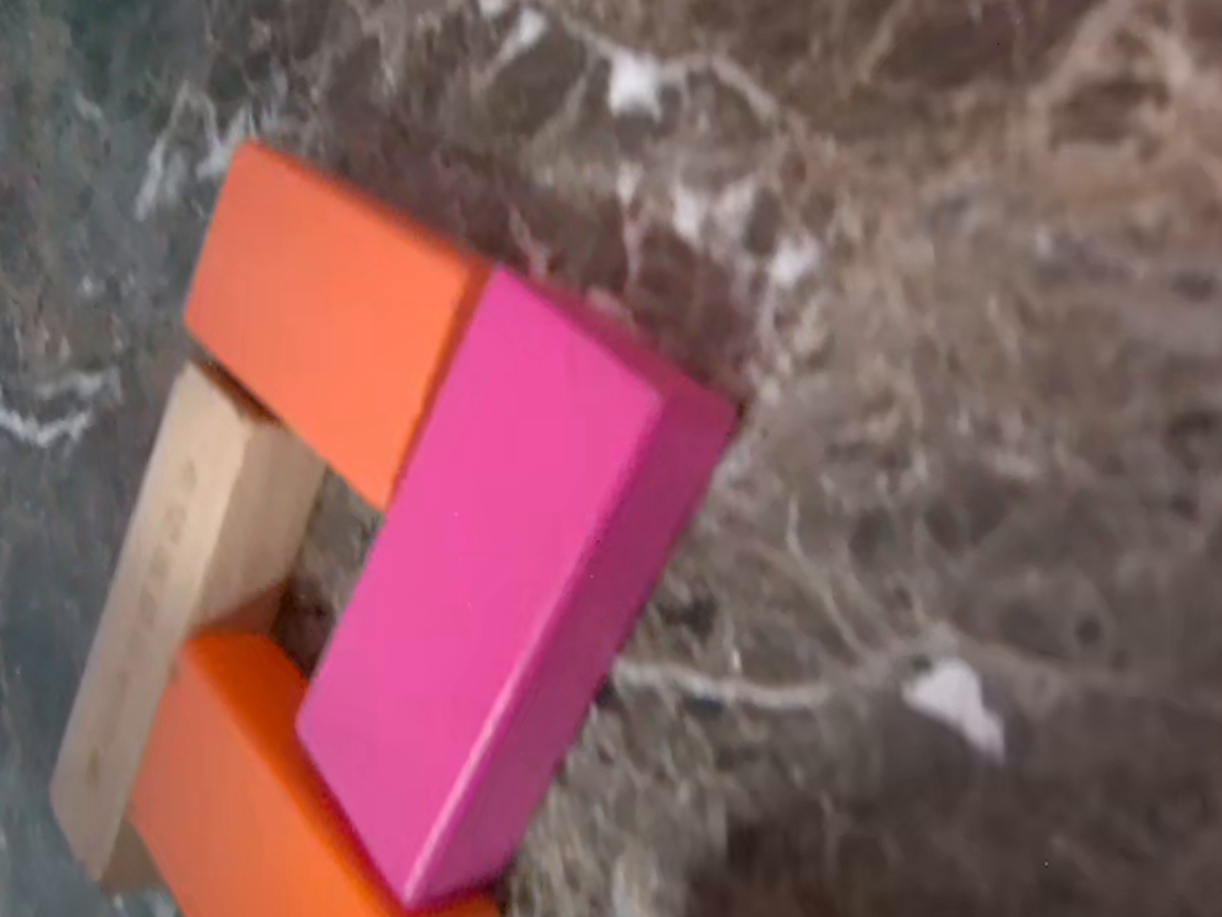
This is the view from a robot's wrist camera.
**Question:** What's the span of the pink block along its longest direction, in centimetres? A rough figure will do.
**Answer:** It's 6 centimeters long.

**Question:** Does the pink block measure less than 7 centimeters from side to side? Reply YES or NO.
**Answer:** YES

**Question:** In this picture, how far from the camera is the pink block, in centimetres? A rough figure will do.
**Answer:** The depth is 10 centimeters.

